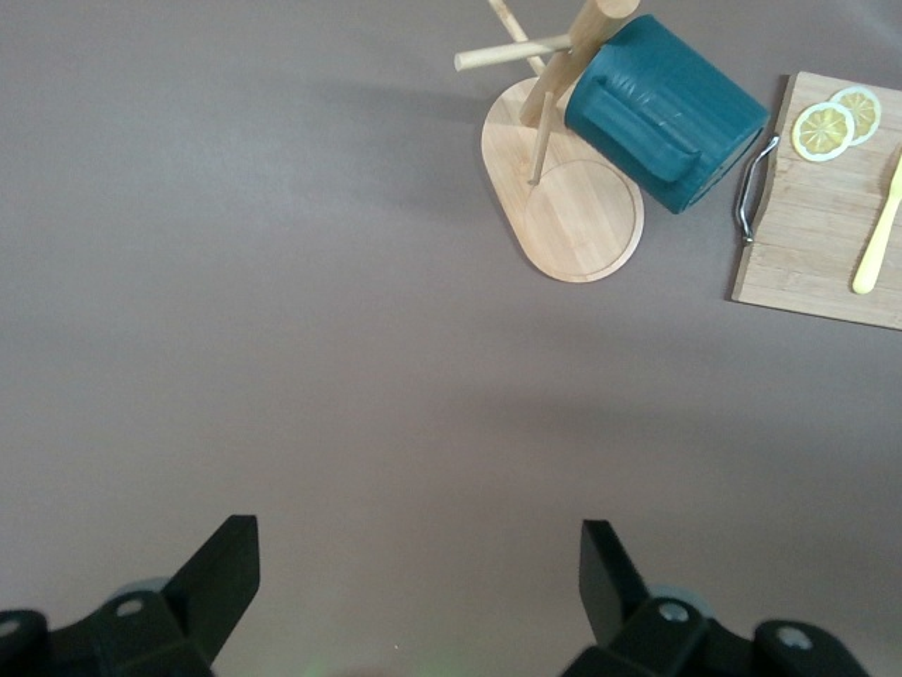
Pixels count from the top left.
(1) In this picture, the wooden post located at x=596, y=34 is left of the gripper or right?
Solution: Right.
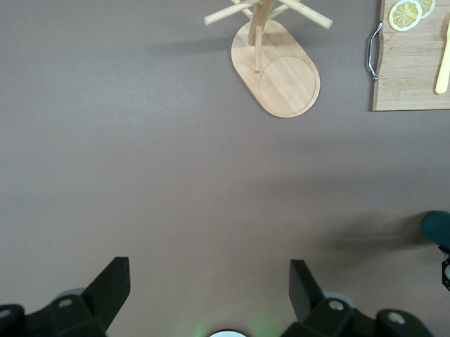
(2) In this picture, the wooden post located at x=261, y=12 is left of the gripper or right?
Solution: Right.
